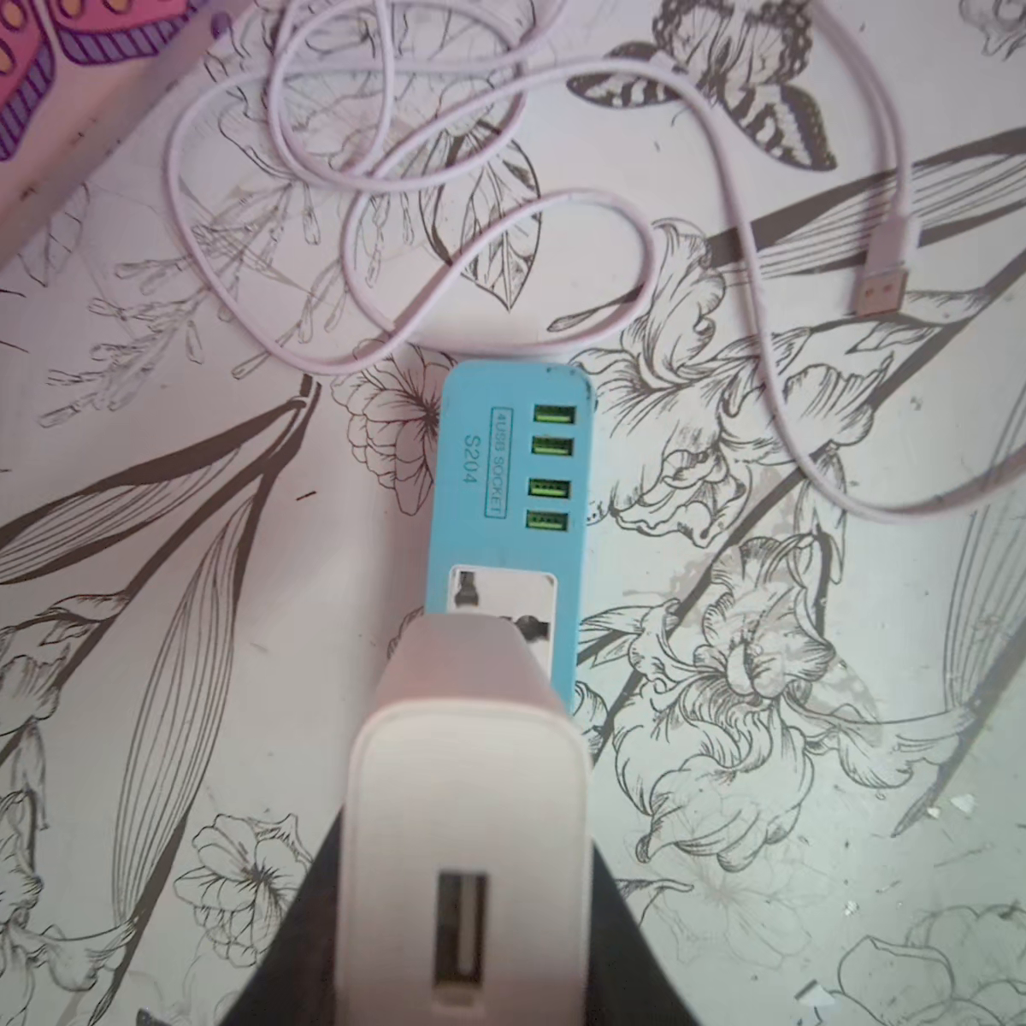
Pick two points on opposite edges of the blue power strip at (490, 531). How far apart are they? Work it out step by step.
Physical size ≈ 4.8 cm
Edge pixels: (432, 527), (585, 538)
Size in pixels = √((585 - 432)² + (538 - 527)²) = 153 px
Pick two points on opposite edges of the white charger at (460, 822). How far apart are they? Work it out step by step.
Physical size ≈ 2.7 cm
Edge pixels: (343, 817), (587, 828)
Size in pixels = √((587 - 343)² + (828 - 817)²) = 244 px
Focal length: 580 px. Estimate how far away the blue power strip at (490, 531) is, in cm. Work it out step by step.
Distance from the camera = focal length × physical size / size in pixels = 580 × 4.8 / 153 = 18.2 cm
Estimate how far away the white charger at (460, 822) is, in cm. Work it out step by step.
Distance from the camera = focal length × physical size / size in pixels = 580 × 2.7 / 244 = 6.4 cm
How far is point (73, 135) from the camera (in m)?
0.256
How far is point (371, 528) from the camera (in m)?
0.216
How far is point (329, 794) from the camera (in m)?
0.212
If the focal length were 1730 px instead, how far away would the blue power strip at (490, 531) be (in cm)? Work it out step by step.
Distance from the camera = focal length × physical size / size in pixels = 1730 × 4.8 / 153 = 54.3 cm
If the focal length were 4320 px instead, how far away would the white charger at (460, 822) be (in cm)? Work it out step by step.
Distance from the camera = focal length × physical size / size in pixels = 4320 × 2.7 / 244 = 47.8 cm
